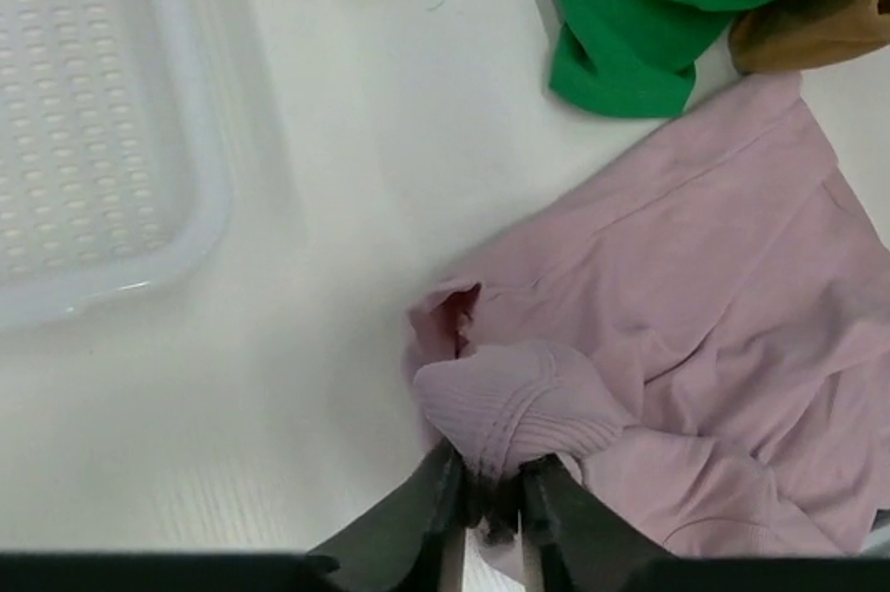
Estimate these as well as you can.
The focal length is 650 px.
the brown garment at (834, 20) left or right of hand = Right
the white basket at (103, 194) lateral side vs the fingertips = Left
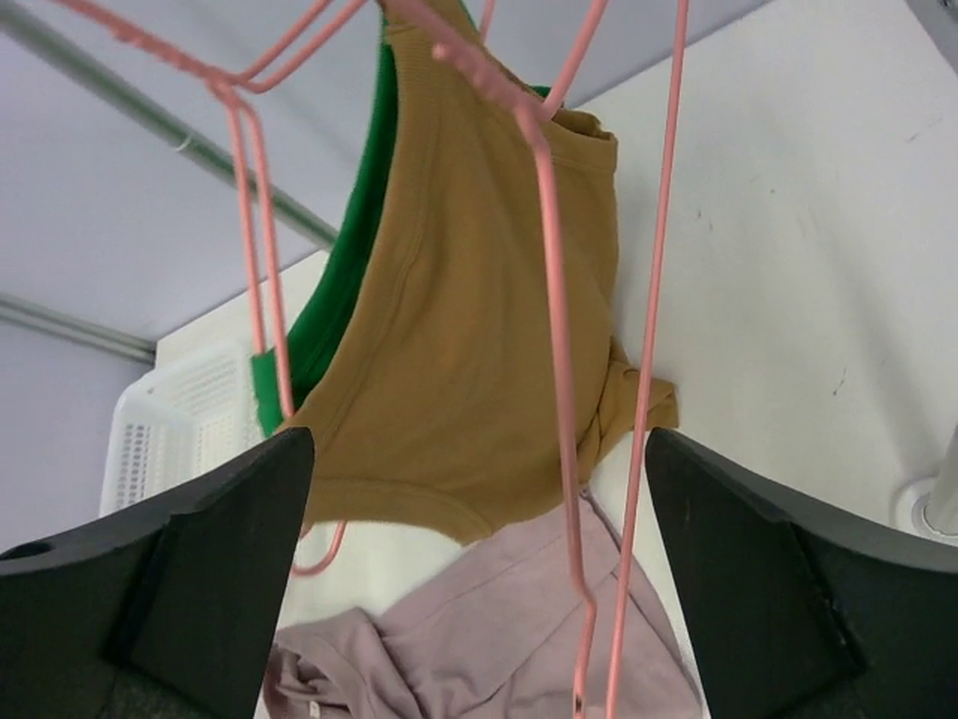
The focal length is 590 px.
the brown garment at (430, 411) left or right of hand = Left
